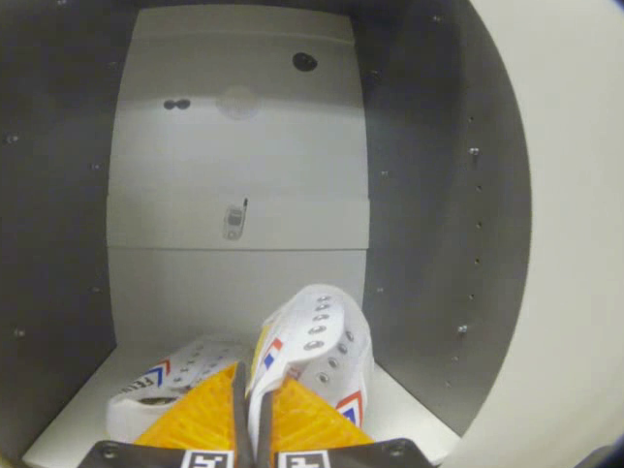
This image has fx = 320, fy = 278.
At which pixel can you see the white bottom shelf, and how far away, in cm? Answer in JSON. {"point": [71, 439], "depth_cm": 14.0}
What's the straight distance from the spot at [203, 295] over to the spot at [55, 211] in cm? Answer in JSON. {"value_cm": 21.5}
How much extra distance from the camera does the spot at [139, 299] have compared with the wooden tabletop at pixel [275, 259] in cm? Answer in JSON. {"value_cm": null}
What's the distance between the spot at [103, 366] and the spot at [415, 145] in cm? Answer in JSON. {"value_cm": 44.6}
At which pixel can you see the shoe cabinet, and how far away, in cm? Answer in JSON. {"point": [8, 196], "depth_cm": 14.3}
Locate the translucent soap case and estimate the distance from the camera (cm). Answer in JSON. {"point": null, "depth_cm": null}
